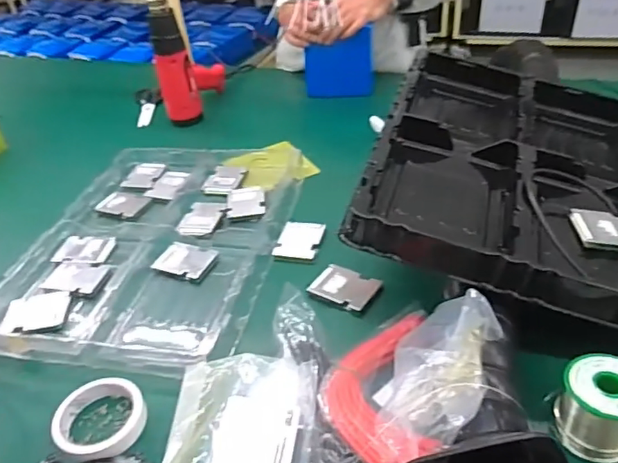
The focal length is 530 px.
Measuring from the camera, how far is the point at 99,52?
5.403 feet

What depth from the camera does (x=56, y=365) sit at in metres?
0.654

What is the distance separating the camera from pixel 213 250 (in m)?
0.759

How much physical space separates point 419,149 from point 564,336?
0.948ft

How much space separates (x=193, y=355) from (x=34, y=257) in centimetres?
34.1

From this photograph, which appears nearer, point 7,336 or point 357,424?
point 357,424

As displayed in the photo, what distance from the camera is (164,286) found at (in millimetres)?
717

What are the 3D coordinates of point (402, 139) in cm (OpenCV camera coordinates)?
(11.9, -11.4, 70.3)

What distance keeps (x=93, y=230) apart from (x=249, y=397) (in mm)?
452

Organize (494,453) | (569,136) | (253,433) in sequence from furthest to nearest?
1. (569,136)
2. (253,433)
3. (494,453)

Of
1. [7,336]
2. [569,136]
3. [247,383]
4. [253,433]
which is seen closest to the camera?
[253,433]

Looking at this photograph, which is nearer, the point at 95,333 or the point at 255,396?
the point at 255,396

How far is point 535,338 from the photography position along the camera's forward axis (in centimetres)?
59.4

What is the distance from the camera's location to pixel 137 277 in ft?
2.376

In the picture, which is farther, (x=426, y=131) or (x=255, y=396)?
(x=426, y=131)

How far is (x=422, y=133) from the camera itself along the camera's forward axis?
0.706m

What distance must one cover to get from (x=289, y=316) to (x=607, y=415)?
1.026 feet

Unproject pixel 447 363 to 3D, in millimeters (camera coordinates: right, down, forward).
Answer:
(111, 109, 425)

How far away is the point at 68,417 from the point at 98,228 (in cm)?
35.9

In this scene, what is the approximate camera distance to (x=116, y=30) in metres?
1.787

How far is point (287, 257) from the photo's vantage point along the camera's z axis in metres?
0.743

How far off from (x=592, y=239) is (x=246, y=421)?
42.1 centimetres

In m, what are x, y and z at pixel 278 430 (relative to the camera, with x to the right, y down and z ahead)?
(-0.028, 0.185, 0.475)
